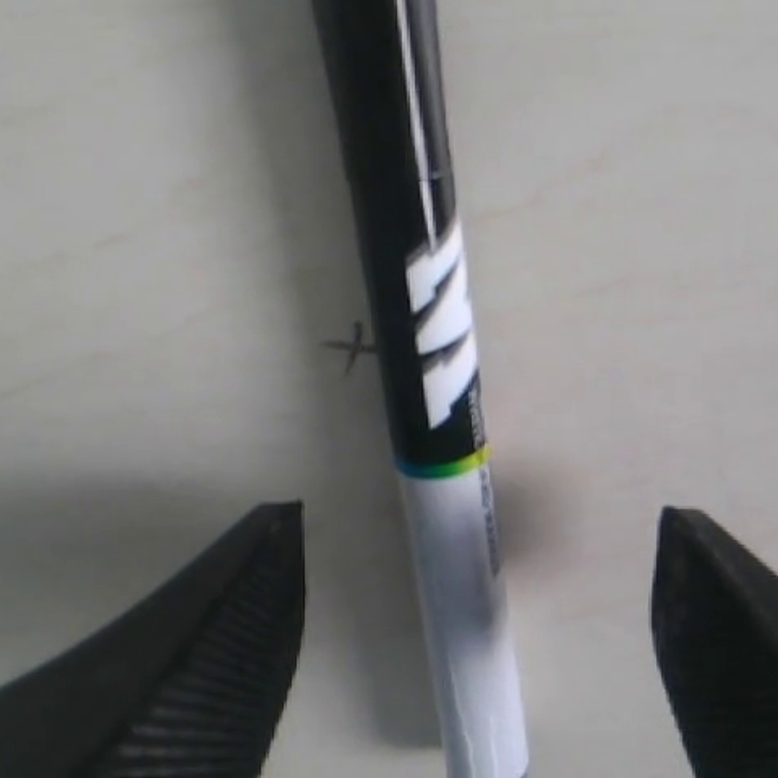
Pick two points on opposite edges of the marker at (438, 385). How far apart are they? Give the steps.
Real span ≈ 1.4 cm
Edge pixels: (386, 394), (478, 379)
Span in the image = √((478 - 386)² + (394 - 379)²) = 93 px
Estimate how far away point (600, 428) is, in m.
0.130
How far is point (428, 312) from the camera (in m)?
0.110
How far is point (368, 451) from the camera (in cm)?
13.3
